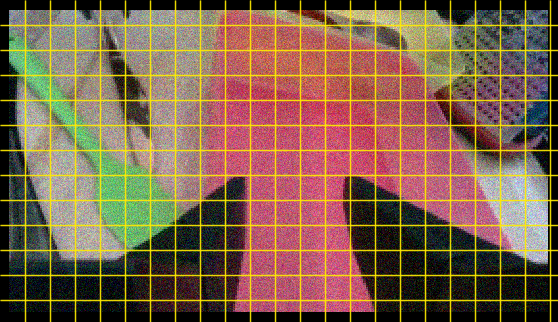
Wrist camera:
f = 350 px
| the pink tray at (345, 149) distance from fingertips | 0.219 meters |
